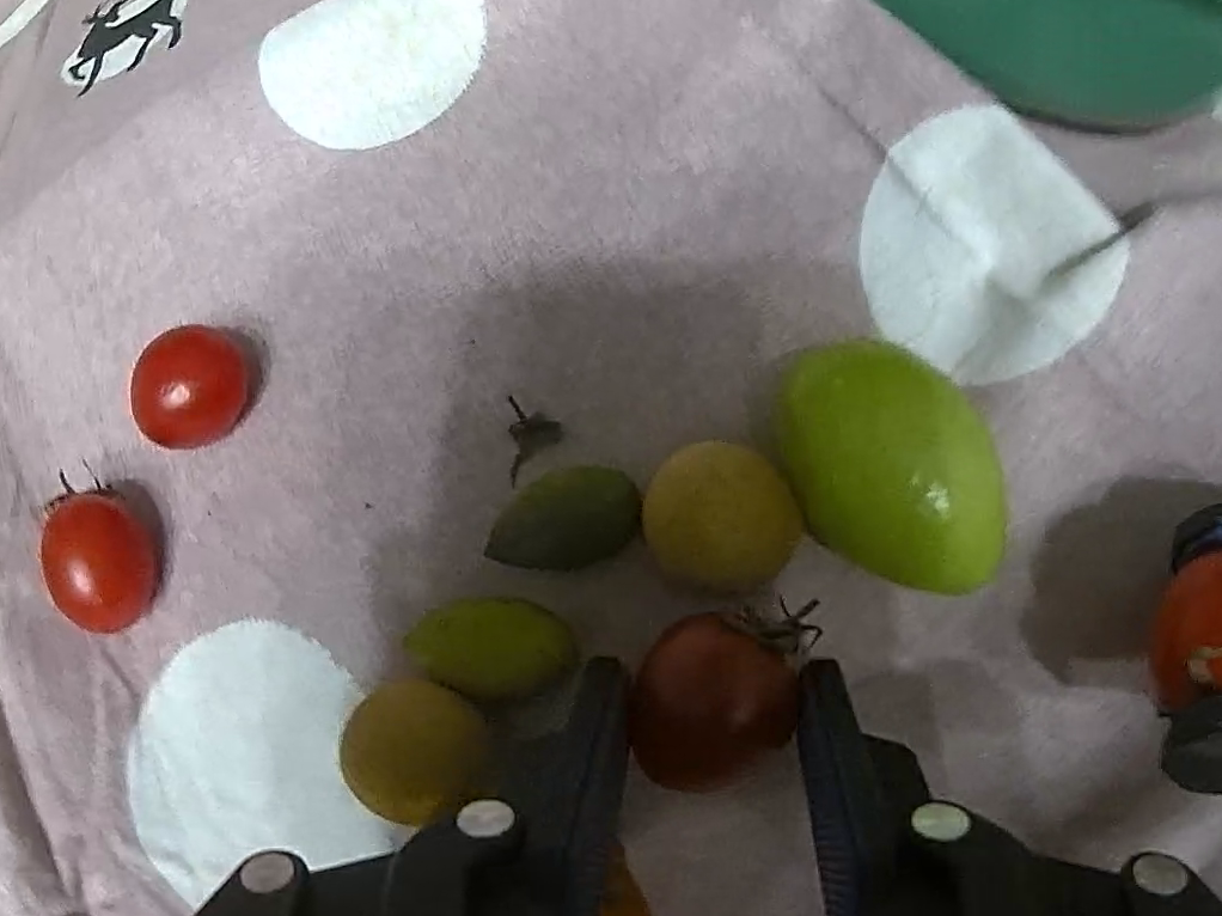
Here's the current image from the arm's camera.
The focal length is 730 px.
Query: Which vertical line of a 3x3 composition grid lies closer to the large green mango located at (887, 483): left or right? Answer in JSON.
Result: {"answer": "right"}
Query: Is the large green mango located at (887, 483) farther from the right or left edge of the photo? Answer in JSON.
Result: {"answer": "left"}
Query: If this photo were flipped horizontally, which side of the yellow-green fruit located at (409, 752) would the dark red tomato located at (714, 716) appear on, left or right? Answer in JSON.
Result: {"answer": "left"}
Query: To shove the yellow-green fruit located at (409, 752) toward the middle of the image, which side of it do you press on, left or right? Answer in JSON.
Result: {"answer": "left"}
